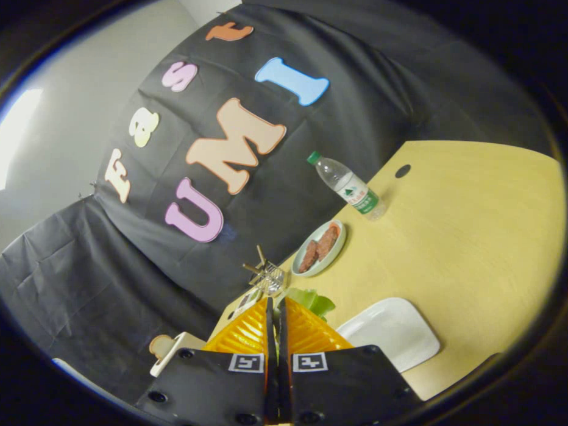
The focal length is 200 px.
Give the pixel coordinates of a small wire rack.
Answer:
(267, 276)

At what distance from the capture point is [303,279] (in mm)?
531

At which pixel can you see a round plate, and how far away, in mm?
(336, 250), 459 mm

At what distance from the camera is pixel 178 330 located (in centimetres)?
79.4

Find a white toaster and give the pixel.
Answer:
(169, 357)

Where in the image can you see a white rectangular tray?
(393, 336)

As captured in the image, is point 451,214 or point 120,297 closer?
point 451,214

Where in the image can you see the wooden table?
(469,238)

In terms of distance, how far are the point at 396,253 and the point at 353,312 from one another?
13.8cm

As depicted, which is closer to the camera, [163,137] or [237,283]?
[163,137]

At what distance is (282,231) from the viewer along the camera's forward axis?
874 millimetres

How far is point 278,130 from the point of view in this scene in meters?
0.737

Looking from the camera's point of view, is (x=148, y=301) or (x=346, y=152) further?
(x=148, y=301)

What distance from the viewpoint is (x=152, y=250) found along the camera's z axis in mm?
999

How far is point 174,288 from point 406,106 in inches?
61.65

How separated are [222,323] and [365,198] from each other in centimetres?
89.0

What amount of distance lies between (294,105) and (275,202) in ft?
1.547

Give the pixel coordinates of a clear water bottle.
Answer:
(349, 188)

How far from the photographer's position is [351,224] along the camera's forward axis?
0.546 meters

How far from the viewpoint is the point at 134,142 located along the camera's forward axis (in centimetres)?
83.4

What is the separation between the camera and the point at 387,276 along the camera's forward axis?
27.9 cm

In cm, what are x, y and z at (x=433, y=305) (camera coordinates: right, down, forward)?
(18.1, 12.3, 16.4)

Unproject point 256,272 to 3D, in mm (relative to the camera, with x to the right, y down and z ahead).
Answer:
(-79, 200, 558)
